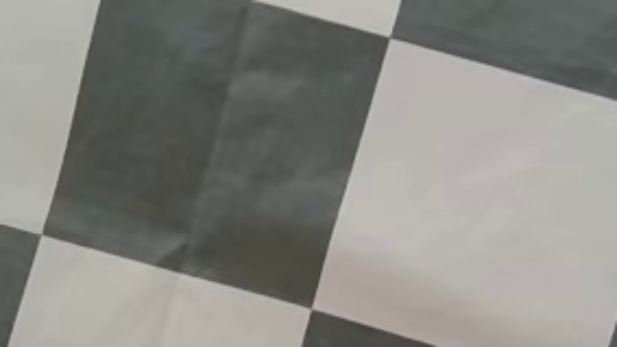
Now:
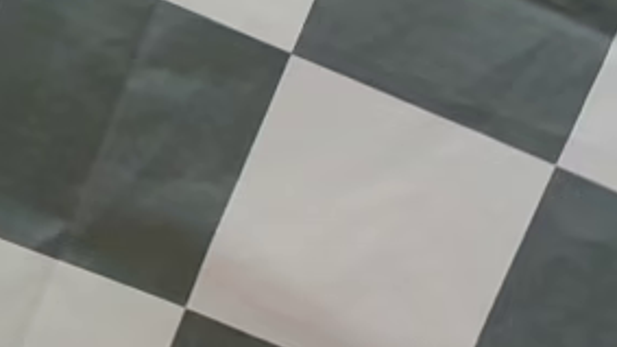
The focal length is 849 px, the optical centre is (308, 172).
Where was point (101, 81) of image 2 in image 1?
[204, 91]
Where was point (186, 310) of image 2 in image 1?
[313, 312]
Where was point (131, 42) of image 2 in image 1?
[229, 47]
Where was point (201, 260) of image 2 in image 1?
[322, 259]
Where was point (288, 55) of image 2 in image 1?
[387, 40]
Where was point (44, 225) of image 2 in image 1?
[164, 240]
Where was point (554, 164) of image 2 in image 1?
out of view
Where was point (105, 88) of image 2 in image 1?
[208, 96]
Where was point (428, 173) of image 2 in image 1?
[546, 143]
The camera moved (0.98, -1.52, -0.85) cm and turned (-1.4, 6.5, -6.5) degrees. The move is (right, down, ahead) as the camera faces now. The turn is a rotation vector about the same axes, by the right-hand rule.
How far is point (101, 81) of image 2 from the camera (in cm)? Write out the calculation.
Match in image 1: (204, 91)
Lens distortion: small
With the camera's turn undone = (204, 91) rotated by (1.4, -6.5, 6.5) degrees = (116, 51)
Shift in y = 51 − 81 = -30 px
Pixels from centre = 51 − 172 = -121 px
Depth = (focal length × move down − pixels from centre × move ahead) ÷ shift = (849 × (-1.52) − (-121) × (-0.85)) ÷ (-30) = (-1290.48 − 102.85) ÷ (-30) = -1393.33 ÷ (-30) = 46.4 cm
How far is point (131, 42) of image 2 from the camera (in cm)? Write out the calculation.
Match in image 1: (229, 47)
Lens distortion: small
With the camera's turn undone = (229, 47) rotated by (1.4, -6.5, 6.5) degrees = (146, 10)
Shift in y = 10 − 42 = -32 px
Pixels from centre = 10 − 172 = -162 px
Depth = (focal length × move down − pixels from centre × move ahead) ÷ shift = (849 × (-1.52) − (-162) × (-0.85)) ÷ (-32) = (-1290.48 − 137.7) ÷ (-32) = -1428.18 ÷ (-32) = 44.6 cm
